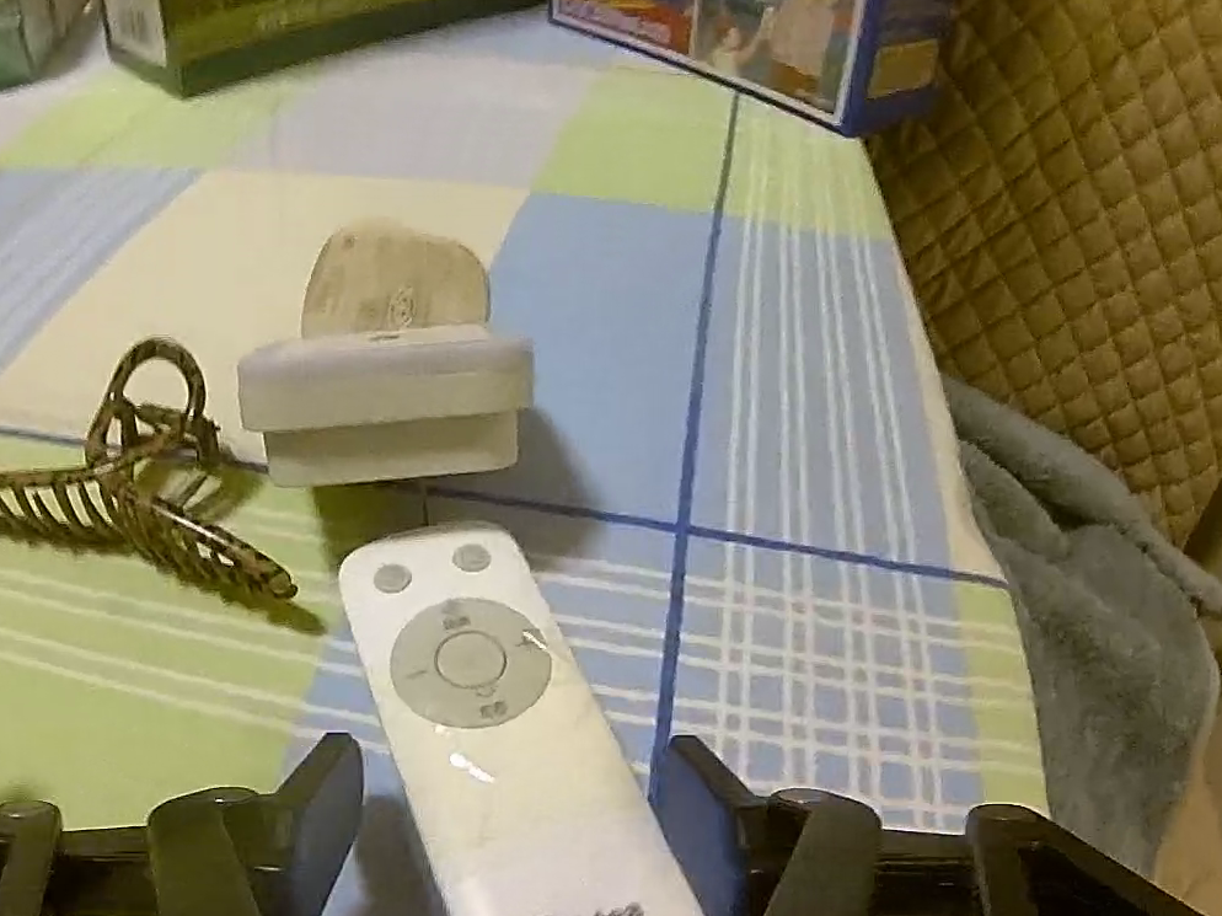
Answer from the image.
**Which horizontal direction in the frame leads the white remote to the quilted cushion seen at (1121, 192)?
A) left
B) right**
B) right

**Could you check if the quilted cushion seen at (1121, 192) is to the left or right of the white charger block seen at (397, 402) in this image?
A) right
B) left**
A) right

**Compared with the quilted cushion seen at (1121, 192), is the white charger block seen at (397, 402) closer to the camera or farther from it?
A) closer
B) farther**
A) closer

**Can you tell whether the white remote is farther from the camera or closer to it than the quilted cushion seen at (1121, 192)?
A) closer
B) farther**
A) closer

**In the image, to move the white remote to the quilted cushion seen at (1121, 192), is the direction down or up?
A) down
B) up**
B) up

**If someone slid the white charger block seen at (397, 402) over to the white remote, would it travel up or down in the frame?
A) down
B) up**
A) down

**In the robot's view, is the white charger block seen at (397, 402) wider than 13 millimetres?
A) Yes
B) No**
A) Yes

